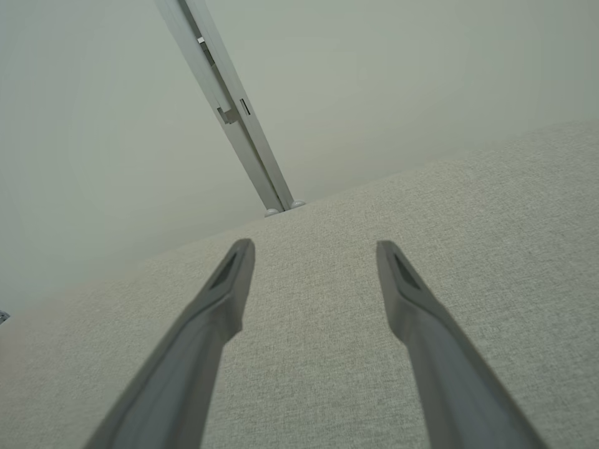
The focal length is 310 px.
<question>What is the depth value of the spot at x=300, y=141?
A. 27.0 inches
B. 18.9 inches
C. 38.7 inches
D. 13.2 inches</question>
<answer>A.</answer>
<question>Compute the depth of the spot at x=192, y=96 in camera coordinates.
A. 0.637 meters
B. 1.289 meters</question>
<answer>A.</answer>
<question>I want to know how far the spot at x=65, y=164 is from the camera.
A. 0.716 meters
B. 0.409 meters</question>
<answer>A.</answer>
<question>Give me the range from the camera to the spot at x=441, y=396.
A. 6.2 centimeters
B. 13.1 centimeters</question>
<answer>A.</answer>
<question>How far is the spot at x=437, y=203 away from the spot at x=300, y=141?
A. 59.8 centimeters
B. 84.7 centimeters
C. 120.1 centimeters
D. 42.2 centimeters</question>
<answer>D.</answer>
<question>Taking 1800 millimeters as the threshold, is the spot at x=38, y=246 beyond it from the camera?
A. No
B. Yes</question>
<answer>A.</answer>
